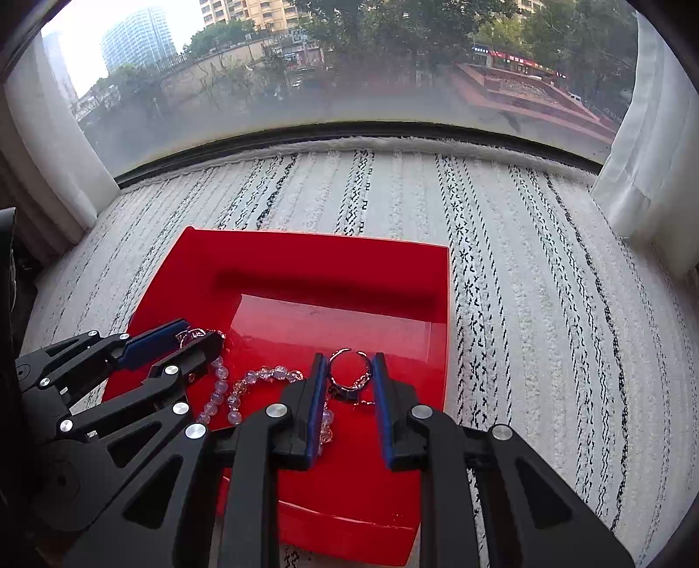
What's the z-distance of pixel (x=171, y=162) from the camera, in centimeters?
Depth: 38.0 centimeters.
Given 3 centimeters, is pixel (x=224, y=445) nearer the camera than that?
nope
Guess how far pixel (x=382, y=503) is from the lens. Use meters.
About 0.125 meters.
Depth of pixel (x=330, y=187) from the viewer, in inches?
I'd estimate 11.5 inches.
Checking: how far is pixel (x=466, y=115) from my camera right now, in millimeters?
Pixel (x=466, y=115) sits about 291 millimeters away.
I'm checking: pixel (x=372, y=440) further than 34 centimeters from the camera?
nope
